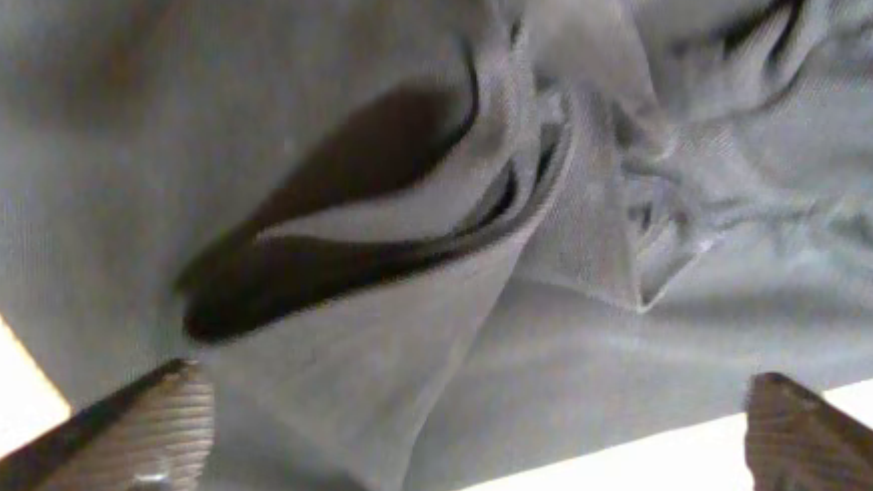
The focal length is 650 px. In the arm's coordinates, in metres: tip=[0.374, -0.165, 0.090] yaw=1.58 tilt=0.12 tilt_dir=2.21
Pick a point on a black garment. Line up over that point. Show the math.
Black garment: pixel (491, 127)
Spot straight below the gripper: (449, 201)
Gap right in the picture ~ 0.010 m
Gap up in the picture ~ 0.018 m
Picture right, in the arm's axes = (cos(yaw), sin(yaw)) = (cos(1.58), sin(1.58)) = (-0.009, 1.000)
Picture up, in the arm's axes = (-sin(yaw), cos(yaw)) = (-1.000, -0.009)
Move = gap right * picture right + gap up * picture up = 0.010 * (-0.009, 1.000) + 0.018 * (-1.000, -0.009) = (-0.018, 0.010) m
Goal = tip + move = (0.374, -0.165) + (-0.018, 0.010) = (0.356, -0.155) m
Length of the move = sqrt((-0.018)**2 + 0.010**2) = 0.021 m
Lined up already (within 0.02 m)? 0.021 >= 0.02, so no
